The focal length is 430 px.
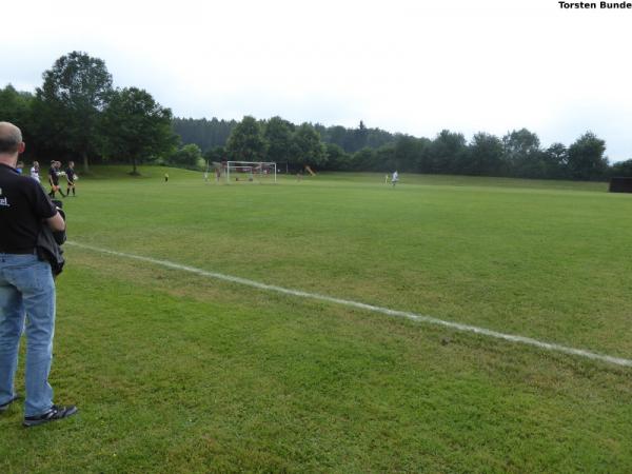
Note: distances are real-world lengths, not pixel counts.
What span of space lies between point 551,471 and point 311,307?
353 centimetres

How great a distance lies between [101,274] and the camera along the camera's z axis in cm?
752

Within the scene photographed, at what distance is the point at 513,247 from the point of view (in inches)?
417

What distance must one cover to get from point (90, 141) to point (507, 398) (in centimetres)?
6728

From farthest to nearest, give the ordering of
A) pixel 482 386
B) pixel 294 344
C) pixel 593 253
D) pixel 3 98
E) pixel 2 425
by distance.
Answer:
pixel 3 98, pixel 593 253, pixel 294 344, pixel 482 386, pixel 2 425

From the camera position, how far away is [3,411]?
3.47m

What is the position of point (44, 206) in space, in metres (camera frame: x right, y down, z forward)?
(-1.93, -0.21, 3.08)

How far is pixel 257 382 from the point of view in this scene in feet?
12.8

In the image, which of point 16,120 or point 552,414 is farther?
point 16,120

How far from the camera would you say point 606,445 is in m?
3.09

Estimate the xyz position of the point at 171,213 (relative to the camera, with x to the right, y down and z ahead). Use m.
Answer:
(-5.47, -0.89, 16.34)

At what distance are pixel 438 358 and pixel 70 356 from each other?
3752 mm

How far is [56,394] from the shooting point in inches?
146

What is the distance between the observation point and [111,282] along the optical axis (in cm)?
700

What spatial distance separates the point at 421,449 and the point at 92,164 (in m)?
79.0

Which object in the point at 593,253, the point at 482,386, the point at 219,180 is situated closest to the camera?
the point at 482,386

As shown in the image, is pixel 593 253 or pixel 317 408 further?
pixel 593 253

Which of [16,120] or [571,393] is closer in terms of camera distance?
[571,393]

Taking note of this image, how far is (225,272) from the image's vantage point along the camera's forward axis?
7.72m

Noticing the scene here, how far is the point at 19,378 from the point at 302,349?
2669 millimetres

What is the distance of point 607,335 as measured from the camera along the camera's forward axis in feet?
16.7

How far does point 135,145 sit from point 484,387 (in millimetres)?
67633

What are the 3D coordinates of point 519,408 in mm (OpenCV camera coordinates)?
(1666, 1399, 3539)
